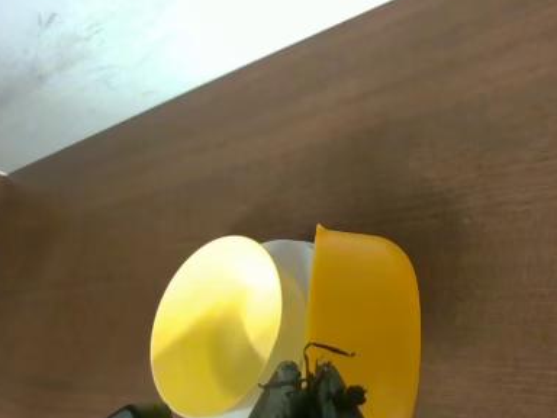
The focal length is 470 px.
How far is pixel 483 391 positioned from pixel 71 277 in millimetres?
548

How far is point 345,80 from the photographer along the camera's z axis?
459 mm

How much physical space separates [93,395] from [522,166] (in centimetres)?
46.9

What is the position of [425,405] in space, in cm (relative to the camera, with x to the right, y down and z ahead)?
(9.1, 12.2, 28.3)

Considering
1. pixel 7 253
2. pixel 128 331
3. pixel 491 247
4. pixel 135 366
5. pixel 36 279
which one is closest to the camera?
pixel 491 247

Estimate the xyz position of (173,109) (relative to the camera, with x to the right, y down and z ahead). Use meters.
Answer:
(-0.143, -0.137, 0.662)

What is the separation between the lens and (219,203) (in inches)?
19.85

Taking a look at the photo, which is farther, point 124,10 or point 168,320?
point 124,10

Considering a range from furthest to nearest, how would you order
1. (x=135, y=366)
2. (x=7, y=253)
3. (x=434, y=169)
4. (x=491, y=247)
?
1. (x=7, y=253)
2. (x=135, y=366)
3. (x=434, y=169)
4. (x=491, y=247)

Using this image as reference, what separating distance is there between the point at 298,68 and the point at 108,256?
0.330 metres

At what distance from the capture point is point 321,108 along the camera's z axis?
0.465 m

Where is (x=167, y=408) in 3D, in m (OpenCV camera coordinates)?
(-0.055, 0.100, 0.238)

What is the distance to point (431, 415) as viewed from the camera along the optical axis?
0.278 meters

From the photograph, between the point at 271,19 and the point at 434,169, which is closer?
the point at 434,169

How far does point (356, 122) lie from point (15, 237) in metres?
0.671

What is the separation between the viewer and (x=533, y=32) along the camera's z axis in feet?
1.132

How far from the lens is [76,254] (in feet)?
2.183

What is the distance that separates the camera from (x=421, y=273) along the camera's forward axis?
0.322 metres

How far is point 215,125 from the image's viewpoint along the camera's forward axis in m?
0.577

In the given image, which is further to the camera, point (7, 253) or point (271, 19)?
point (7, 253)

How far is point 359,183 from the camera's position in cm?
39.3

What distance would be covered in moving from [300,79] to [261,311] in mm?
269

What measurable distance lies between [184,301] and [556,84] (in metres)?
0.309
